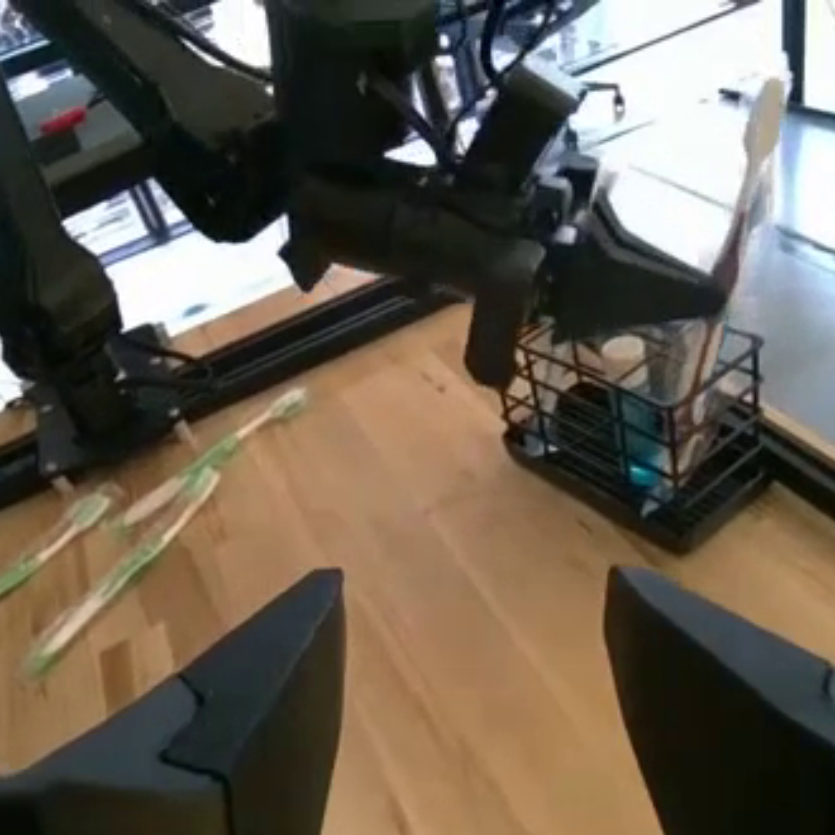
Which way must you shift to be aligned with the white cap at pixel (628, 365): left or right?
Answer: Easy: right.
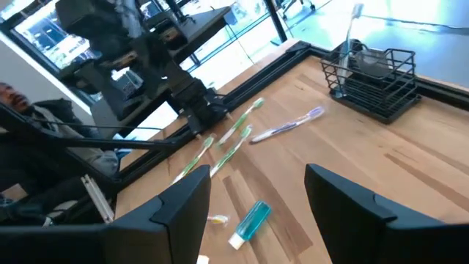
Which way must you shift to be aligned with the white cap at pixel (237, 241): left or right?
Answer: Easy: left.
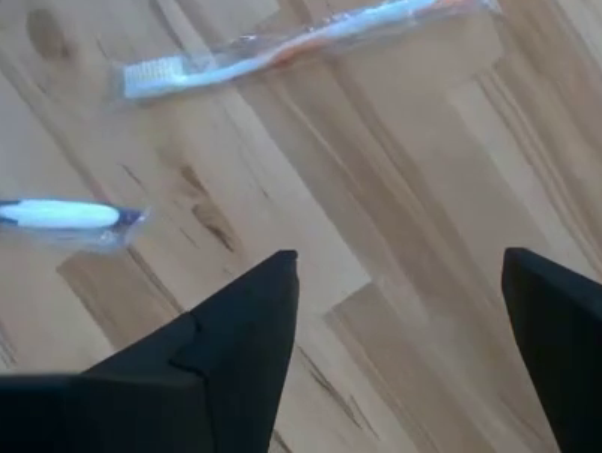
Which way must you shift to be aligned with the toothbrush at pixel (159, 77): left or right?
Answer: Easy: left.
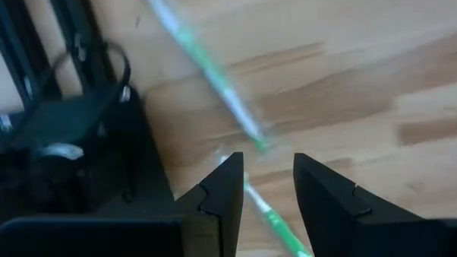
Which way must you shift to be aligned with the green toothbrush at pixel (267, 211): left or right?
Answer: Easy: right.
